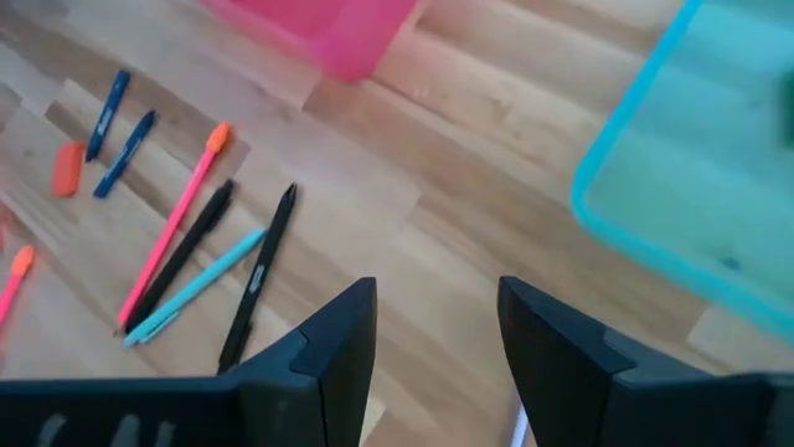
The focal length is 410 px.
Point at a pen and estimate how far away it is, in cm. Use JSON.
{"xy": [214, 211], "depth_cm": 30.9}
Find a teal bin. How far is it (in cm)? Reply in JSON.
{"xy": [682, 198], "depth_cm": 22.8}
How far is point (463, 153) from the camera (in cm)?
26.7
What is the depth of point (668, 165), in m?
0.232
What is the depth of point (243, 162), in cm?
31.3
